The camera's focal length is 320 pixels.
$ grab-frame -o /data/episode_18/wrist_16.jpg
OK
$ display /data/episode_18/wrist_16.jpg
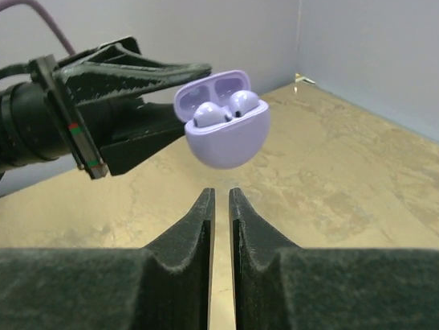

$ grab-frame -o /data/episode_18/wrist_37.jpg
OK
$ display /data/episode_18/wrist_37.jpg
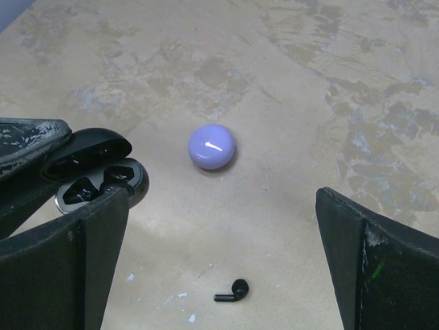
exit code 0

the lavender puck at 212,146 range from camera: 32.3 centimeters
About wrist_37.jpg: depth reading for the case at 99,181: 16.9 centimeters
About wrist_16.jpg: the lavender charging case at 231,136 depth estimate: 16.5 centimeters
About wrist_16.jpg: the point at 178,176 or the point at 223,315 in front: The point at 223,315
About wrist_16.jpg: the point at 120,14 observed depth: 53.3 centimeters
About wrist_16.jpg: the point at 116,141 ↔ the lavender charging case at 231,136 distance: 7.6 centimeters
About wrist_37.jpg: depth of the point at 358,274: 10.4 centimeters
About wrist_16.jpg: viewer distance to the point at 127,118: 21.2 centimeters
